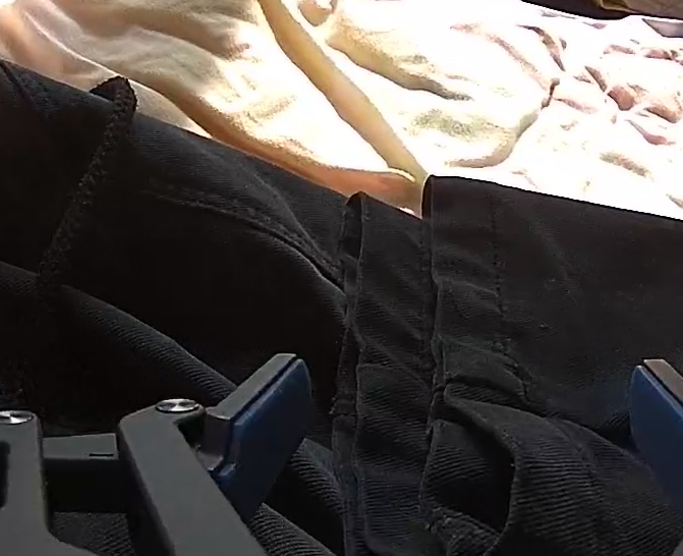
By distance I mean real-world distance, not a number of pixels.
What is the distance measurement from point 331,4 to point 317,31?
2.5cm

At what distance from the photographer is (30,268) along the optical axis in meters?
0.22

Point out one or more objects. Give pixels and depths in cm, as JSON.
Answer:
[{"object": "drawcord", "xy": [88, 185], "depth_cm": 22.9}]

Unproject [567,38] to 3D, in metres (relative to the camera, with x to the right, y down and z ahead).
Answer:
(0.180, -0.193, 0.574)

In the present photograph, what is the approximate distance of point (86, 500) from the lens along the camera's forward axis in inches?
3.80

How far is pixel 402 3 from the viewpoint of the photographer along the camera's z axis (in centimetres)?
50.8

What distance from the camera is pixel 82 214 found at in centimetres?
22.5

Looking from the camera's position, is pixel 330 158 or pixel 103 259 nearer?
pixel 103 259

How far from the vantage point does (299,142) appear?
1.228 ft

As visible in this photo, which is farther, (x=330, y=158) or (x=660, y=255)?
(x=330, y=158)

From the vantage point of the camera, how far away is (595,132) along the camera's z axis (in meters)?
0.47

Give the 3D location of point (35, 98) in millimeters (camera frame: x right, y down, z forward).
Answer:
(-107, -58, 242)

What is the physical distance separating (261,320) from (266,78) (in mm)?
202

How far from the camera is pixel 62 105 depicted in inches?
9.63

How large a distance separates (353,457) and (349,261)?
0.08 metres

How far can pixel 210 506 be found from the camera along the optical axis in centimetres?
8.2

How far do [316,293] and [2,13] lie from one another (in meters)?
0.30
